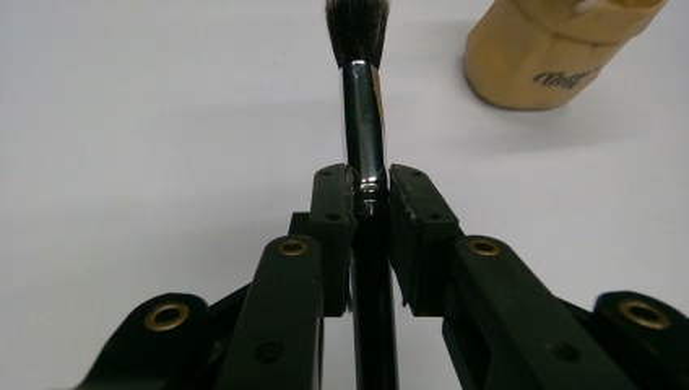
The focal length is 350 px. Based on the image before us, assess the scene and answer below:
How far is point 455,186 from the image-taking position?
20.2cm

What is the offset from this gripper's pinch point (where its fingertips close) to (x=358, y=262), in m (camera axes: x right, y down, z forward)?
(-0.006, 0.015, -0.021)

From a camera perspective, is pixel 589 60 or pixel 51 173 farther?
pixel 589 60

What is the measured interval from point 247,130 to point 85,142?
0.083 m

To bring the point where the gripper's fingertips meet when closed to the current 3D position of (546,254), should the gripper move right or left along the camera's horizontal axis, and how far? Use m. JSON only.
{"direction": "right", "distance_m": 0.099}

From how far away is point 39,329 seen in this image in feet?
0.463

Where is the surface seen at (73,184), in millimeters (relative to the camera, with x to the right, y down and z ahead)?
(-133, -5, 172)

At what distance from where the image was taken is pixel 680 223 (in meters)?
0.211

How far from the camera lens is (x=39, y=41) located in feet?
0.696

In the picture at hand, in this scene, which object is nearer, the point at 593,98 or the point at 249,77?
the point at 249,77

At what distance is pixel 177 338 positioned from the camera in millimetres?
51

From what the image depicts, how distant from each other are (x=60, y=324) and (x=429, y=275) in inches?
6.06

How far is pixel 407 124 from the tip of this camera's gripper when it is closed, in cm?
12.2

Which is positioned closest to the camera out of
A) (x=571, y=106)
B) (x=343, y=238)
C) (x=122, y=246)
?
(x=343, y=238)

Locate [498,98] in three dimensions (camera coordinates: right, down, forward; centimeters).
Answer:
(10.0, -6.3, 23.0)

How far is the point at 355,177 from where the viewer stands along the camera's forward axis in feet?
0.305

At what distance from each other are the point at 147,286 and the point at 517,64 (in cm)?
23.0

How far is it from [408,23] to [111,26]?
0.677 feet

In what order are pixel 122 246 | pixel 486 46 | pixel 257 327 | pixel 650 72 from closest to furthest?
pixel 257 327, pixel 122 246, pixel 486 46, pixel 650 72

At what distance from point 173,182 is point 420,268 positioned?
0.148 metres

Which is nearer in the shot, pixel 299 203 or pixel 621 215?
pixel 299 203

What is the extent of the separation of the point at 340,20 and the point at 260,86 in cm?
13.2

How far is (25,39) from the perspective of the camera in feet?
0.693

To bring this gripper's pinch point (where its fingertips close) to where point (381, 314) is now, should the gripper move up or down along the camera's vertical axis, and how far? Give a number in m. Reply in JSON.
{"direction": "down", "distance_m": 0.028}

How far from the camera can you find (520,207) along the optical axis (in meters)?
0.201

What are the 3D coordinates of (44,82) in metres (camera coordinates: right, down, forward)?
(-0.170, -0.064, 0.199)

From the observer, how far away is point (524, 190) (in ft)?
0.680
